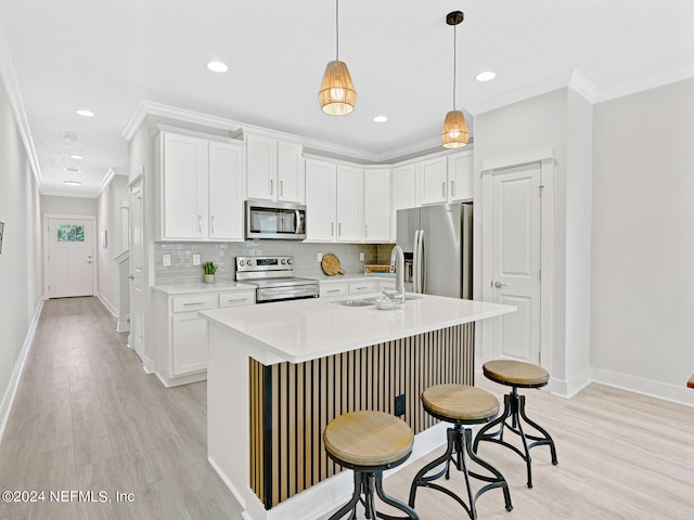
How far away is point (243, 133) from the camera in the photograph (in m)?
4.14

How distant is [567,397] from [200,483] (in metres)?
2.94

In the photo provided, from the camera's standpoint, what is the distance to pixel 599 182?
3.50m

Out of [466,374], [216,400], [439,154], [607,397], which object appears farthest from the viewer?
[439,154]

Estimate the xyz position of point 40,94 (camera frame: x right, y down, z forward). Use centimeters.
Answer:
(-285, -154, 349)

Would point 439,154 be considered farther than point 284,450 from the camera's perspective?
Yes

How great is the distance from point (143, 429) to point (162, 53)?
8.98 feet

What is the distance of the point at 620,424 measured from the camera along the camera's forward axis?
9.01 ft

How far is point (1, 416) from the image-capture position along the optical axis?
266cm

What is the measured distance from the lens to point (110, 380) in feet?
11.9

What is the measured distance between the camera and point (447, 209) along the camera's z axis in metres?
4.07

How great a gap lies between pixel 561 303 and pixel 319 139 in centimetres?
347

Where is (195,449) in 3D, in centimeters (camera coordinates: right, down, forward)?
(-97, 122, 241)

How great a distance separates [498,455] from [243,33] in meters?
3.22

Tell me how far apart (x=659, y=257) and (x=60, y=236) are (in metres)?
11.7

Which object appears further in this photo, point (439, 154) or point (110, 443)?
point (439, 154)

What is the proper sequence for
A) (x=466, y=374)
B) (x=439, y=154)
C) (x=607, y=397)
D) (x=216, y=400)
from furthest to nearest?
(x=439, y=154) > (x=607, y=397) > (x=466, y=374) > (x=216, y=400)

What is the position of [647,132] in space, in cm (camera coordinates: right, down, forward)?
(258, -109, 321)

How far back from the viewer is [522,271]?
3514 millimetres

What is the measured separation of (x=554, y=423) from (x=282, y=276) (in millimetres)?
3272

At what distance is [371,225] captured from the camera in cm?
536

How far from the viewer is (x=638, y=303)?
10.8 ft
